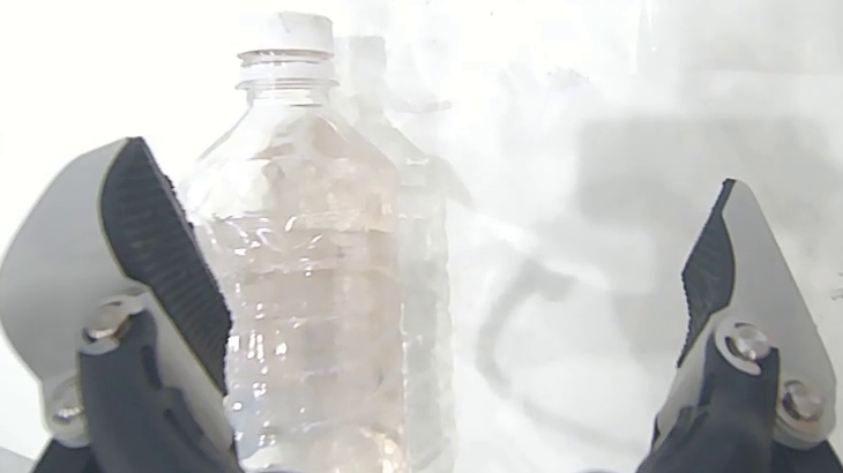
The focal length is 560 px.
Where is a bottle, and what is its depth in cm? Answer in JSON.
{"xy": [422, 248], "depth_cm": 20.1}
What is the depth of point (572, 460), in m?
0.193
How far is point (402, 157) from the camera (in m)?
0.199
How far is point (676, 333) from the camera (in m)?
0.179
